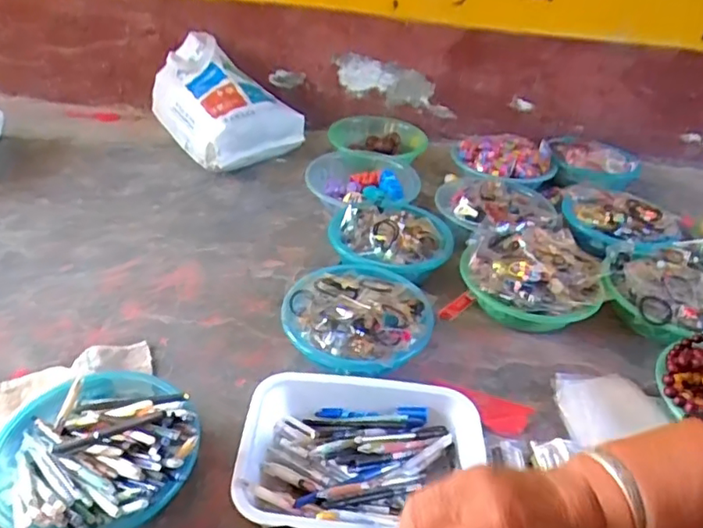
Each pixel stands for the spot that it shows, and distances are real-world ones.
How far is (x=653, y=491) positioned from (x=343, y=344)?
0.52m

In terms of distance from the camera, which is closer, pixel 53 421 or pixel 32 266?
pixel 53 421

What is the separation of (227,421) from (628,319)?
66.9cm

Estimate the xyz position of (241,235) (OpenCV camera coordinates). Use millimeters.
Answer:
(-221, -57, 1172)

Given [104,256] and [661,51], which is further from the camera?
[661,51]

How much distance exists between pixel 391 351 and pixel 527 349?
0.28 metres

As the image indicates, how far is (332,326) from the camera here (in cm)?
83.2

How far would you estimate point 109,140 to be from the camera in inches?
61.61

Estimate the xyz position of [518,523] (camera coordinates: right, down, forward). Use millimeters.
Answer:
(89, 139, 311)

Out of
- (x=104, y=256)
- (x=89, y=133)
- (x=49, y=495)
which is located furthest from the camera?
(x=89, y=133)

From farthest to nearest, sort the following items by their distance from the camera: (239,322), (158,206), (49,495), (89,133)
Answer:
(89,133) → (158,206) → (239,322) → (49,495)

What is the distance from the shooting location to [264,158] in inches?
56.76

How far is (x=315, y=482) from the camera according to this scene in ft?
2.33

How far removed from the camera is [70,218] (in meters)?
1.18

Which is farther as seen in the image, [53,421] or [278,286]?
[278,286]

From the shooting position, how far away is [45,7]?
1558 millimetres

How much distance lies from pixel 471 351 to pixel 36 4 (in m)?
1.46

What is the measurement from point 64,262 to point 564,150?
112.3cm

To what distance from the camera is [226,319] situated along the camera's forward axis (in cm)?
97.7

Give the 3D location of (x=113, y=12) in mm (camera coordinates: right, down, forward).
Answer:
(-621, -658, 1521)

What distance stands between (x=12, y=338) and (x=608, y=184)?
124.4cm

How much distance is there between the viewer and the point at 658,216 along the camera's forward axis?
114.4 cm

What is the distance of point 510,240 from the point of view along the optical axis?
1031 mm
